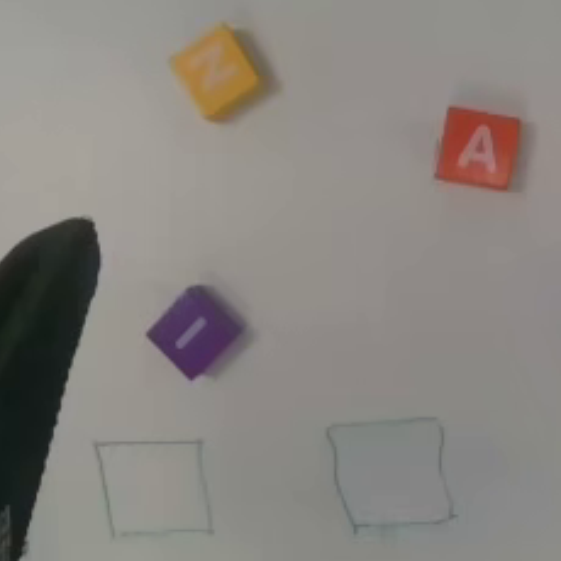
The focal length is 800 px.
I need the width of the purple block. 0.032 metres
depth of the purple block 0.344 metres
